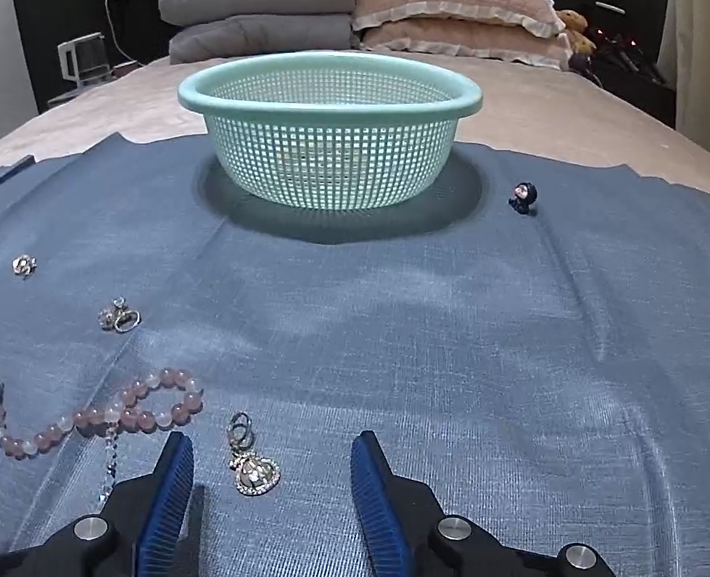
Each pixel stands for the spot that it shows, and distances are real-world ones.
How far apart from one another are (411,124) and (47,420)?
0.217 m

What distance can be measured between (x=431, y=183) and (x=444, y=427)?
19.1cm

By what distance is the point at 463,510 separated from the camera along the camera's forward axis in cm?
11.9

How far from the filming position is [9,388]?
0.143 meters

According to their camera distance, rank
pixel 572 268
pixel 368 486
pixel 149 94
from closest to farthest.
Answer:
1. pixel 368 486
2. pixel 572 268
3. pixel 149 94

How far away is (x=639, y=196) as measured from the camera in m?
0.321

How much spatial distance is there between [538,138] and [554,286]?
29.1 cm

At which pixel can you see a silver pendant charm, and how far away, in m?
[257, 467], 0.129 m

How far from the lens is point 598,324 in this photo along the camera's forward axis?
193 millimetres

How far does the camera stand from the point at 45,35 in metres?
1.536

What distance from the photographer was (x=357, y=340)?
18.1 centimetres

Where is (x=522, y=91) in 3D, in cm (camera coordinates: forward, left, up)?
(71.8, -31.8, 35.7)

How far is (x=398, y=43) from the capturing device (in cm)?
125.7

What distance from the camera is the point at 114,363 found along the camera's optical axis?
0.159m

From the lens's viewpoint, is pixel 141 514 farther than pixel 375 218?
No

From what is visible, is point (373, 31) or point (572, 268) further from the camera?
point (373, 31)

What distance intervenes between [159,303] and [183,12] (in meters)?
1.402

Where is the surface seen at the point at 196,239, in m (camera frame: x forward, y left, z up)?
(0.246, 0.090, 0.030)
